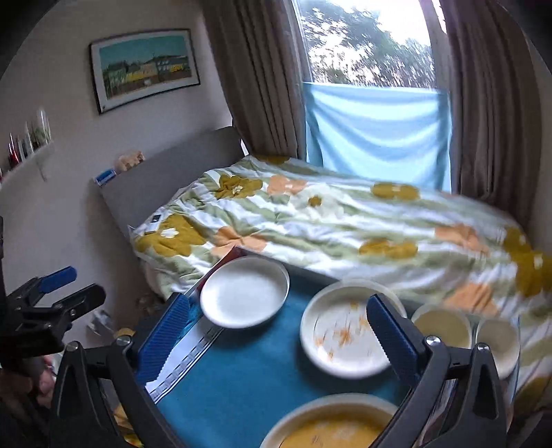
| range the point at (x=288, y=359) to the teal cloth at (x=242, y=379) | 82 mm |
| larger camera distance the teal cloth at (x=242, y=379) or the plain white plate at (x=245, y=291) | the plain white plate |
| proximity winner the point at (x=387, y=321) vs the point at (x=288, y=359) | the point at (x=387, y=321) |
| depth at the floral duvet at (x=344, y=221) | 888 mm |
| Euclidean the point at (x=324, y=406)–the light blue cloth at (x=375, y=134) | 1460 mm |
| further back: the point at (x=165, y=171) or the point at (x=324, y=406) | the point at (x=165, y=171) |
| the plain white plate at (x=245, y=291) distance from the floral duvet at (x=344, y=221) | 605 mm |
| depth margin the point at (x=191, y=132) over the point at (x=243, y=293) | 842 mm |
